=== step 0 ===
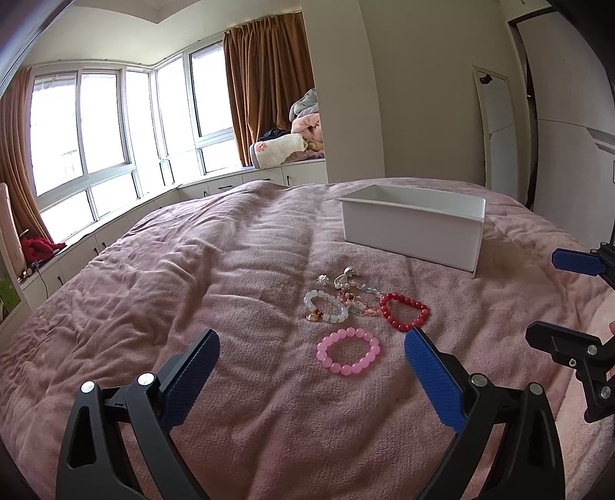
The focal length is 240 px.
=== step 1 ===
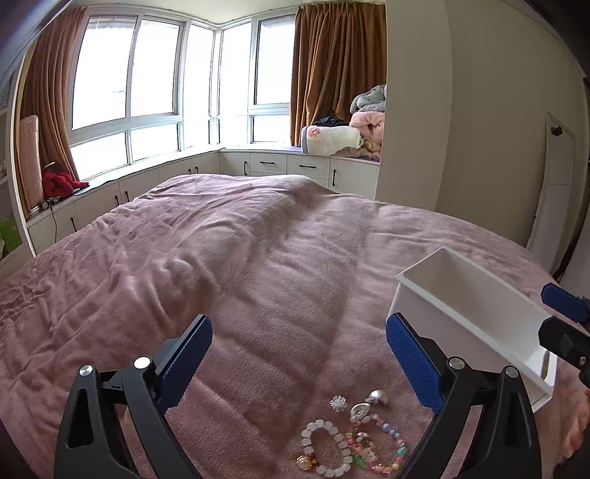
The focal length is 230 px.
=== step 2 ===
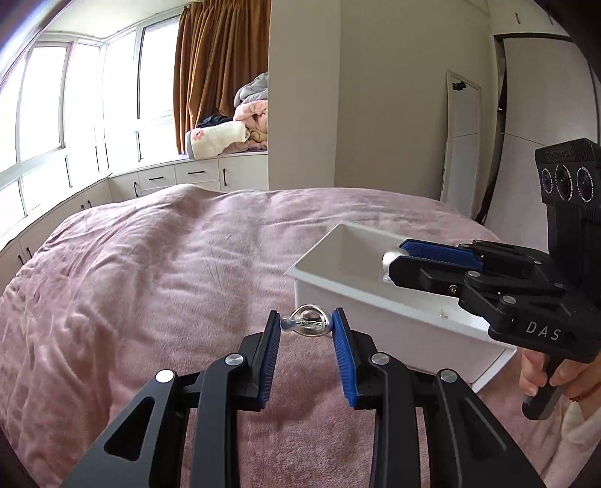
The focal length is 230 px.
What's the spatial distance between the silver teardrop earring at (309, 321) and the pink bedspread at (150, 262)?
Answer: Estimated: 15 inches.
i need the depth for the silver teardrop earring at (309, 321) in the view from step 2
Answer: Roughly 5 inches.
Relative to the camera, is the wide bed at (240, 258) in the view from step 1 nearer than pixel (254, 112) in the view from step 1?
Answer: Yes
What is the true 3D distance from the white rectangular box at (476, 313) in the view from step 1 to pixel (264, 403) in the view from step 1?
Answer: I get 15 inches.
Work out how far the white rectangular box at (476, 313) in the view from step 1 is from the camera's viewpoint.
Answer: Somewhere near 12 inches.
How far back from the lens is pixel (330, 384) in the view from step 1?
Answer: 9 inches from the camera.
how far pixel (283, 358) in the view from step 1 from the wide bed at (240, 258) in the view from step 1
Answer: Roughly 8 inches in a straight line.
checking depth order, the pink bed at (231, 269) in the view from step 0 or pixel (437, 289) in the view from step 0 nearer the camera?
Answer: Pixel (437, 289) in the view from step 0, it seems.
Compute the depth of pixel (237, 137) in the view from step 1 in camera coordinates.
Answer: About 95 inches.
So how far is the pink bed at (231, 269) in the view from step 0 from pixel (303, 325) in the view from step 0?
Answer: Best guess: 8 inches.
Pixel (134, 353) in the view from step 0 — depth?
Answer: It's about 10 inches away.
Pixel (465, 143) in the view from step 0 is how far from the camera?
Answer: Roughly 50 inches from the viewpoint.
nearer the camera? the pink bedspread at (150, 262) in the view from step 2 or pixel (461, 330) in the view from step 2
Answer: Looks like pixel (461, 330) in the view from step 2.
